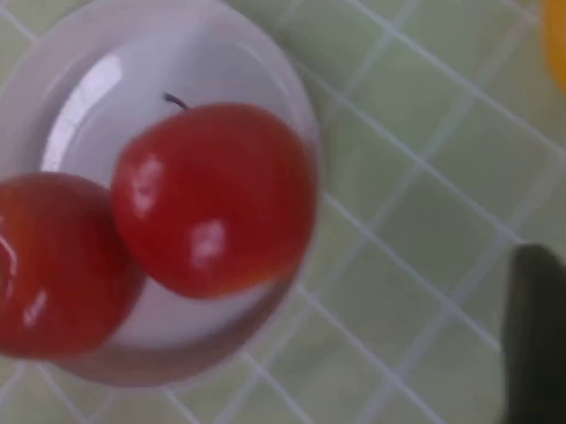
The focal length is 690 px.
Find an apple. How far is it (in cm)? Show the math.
Pixel: (65, 279)
Opposite edges: (66, 175), (66, 356)
Size in the image = 356 - 175 = 181 px
True size ≈ 7.3 cm
Depth = focal length × true size / size in the image = 690 × 7.3 / 181 = 27.8 cm
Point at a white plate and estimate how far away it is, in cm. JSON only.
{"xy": [86, 92], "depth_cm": 35.4}
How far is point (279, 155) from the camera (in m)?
0.27
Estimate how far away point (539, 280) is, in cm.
10.0
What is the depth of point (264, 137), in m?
0.27
